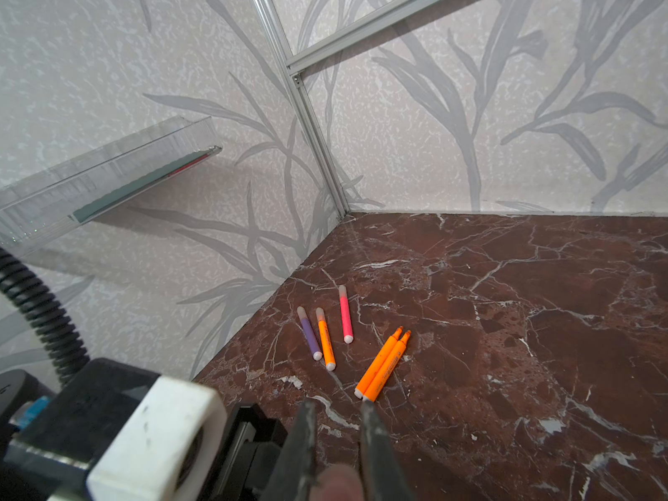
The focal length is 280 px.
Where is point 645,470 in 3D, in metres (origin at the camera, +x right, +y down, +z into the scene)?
(0.273, 0.180, 0.246)

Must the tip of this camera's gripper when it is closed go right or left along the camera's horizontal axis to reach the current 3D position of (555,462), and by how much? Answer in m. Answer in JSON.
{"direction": "right", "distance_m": 0.215}

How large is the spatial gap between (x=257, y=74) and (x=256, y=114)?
84 millimetres

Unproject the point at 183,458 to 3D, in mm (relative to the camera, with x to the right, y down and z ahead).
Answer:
(-43, 55, 79)

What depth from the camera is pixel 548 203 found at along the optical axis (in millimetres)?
552

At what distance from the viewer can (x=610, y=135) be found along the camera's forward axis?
1.462 feet

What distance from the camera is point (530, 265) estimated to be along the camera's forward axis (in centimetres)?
45.6

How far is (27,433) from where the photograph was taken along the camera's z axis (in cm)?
7.6

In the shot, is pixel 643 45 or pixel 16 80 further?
pixel 16 80

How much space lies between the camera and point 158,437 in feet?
0.26

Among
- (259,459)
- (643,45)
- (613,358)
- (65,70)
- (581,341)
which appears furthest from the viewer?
(65,70)

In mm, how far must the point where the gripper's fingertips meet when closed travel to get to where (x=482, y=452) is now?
298

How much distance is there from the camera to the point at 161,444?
7.8 centimetres

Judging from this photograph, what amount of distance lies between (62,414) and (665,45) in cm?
65.2

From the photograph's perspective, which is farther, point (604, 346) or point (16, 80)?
point (16, 80)

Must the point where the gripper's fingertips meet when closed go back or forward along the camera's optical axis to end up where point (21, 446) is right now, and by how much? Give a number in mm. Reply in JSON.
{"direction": "back", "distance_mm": 20}

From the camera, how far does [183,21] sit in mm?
547

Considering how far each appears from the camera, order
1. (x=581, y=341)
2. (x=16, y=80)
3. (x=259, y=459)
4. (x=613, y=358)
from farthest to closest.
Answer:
(x=16, y=80) → (x=581, y=341) → (x=613, y=358) → (x=259, y=459)

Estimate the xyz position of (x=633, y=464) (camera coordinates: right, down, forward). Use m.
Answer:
(0.269, 0.179, 0.252)

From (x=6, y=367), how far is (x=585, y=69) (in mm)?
963

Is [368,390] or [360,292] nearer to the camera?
[368,390]

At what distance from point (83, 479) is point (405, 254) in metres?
0.57

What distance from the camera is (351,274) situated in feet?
2.02

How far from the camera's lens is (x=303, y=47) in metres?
0.67

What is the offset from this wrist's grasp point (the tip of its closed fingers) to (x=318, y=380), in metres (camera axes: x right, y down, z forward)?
(-0.023, 0.141, 0.349)

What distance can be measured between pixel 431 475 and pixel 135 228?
0.59 metres

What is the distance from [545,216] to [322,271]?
459 mm
